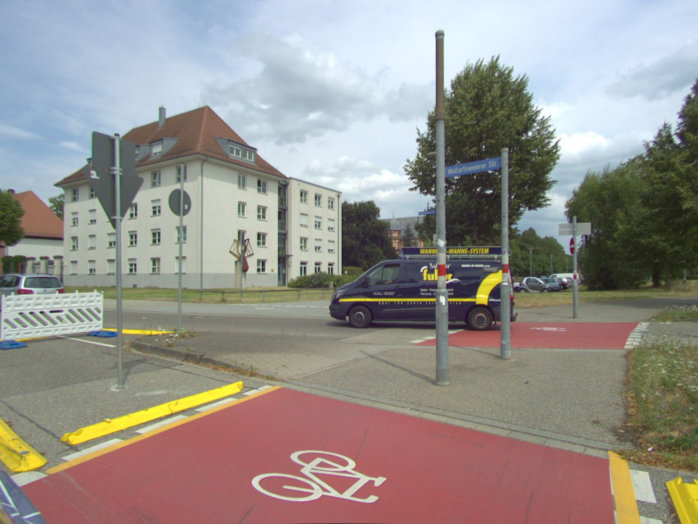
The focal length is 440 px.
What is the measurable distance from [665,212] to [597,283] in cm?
2449

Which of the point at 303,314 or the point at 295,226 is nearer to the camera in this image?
the point at 303,314

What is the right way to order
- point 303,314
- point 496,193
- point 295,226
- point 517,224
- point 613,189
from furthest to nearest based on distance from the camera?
point 295,226 → point 613,189 → point 496,193 → point 517,224 → point 303,314

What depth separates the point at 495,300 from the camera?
38.4 ft

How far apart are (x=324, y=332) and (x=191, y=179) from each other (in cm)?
3145

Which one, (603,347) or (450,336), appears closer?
(603,347)

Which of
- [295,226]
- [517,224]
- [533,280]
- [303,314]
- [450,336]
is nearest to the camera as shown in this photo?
[450,336]

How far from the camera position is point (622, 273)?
3627 cm

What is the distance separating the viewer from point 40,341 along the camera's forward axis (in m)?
10.1

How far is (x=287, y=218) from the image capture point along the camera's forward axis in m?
49.1

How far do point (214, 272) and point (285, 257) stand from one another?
986cm

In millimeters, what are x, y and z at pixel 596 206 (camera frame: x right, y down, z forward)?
(20232, -4425, 36034)

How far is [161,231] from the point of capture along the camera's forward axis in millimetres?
40428

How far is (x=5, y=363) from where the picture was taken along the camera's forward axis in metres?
7.41

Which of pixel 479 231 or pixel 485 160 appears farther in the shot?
pixel 479 231

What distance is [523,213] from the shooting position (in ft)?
68.0

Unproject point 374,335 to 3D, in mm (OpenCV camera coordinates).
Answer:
(634, 1755, 10758)

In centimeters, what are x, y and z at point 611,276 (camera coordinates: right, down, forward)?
(2275, 125, 3816)

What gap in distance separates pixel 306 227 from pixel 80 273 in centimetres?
2571

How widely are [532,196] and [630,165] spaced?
2396cm

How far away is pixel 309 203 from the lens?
52025 millimetres

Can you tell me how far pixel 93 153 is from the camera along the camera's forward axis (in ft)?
17.6

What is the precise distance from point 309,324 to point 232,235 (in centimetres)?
2974
